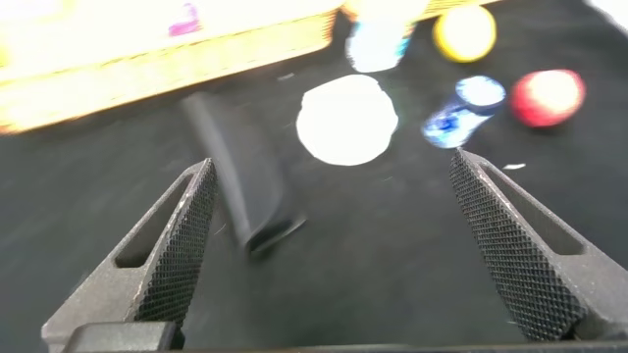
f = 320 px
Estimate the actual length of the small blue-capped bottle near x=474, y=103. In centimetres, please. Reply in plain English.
9.4 cm end to end.
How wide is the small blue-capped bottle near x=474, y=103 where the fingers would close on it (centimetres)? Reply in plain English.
Around 4.4 cm across.
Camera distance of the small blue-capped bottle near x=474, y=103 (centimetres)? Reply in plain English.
33.6 cm.
